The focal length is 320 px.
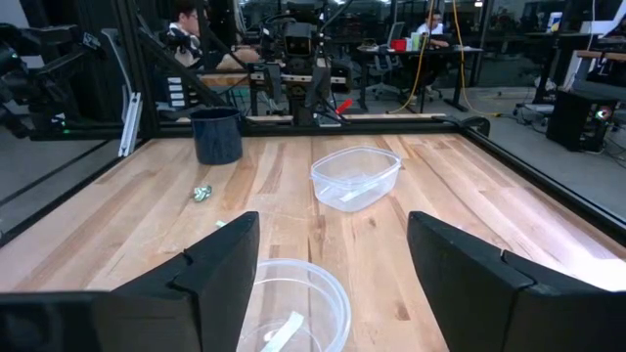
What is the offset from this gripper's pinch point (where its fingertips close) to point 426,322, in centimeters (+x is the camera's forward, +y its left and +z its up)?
(16.2, -9.0, -10.8)

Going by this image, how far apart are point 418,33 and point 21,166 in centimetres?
400.0

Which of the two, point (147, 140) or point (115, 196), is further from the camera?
point (147, 140)

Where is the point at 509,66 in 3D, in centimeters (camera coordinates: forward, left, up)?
(443.2, -279.5, 151.9)

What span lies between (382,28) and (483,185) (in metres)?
3.85

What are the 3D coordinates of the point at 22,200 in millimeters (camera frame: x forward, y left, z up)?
(2165, 1974, -184)

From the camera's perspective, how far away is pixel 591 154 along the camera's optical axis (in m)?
2.67

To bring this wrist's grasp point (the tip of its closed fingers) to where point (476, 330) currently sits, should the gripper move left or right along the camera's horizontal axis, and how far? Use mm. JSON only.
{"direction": "right", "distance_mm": 28}

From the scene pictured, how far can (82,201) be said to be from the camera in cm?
47.0

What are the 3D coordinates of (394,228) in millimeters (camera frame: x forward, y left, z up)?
(400, -106, -68)

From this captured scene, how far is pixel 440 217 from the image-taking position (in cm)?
42.0

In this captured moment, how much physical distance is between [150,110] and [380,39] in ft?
12.25

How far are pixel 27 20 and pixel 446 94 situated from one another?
4.98 metres

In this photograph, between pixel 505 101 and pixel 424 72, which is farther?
pixel 505 101

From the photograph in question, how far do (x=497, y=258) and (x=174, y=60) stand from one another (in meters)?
0.74

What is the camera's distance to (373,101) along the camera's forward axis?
13.834 ft

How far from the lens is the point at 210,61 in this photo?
1.77 metres

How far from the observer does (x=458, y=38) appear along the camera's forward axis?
146.20 inches

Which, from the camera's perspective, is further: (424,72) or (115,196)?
(424,72)

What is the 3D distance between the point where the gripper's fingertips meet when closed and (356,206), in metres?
0.34

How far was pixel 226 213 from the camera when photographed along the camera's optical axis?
43.7cm

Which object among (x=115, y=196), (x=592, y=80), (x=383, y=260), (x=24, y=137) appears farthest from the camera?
(x=592, y=80)

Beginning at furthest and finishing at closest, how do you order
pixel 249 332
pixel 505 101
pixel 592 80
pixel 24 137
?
pixel 505 101, pixel 592 80, pixel 24 137, pixel 249 332

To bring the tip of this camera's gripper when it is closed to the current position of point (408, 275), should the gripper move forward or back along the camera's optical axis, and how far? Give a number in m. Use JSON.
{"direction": "forward", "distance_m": 0.214}

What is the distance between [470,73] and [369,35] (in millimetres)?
1727

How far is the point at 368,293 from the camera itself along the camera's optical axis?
30.2cm

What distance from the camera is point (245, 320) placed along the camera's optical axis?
27.5 cm
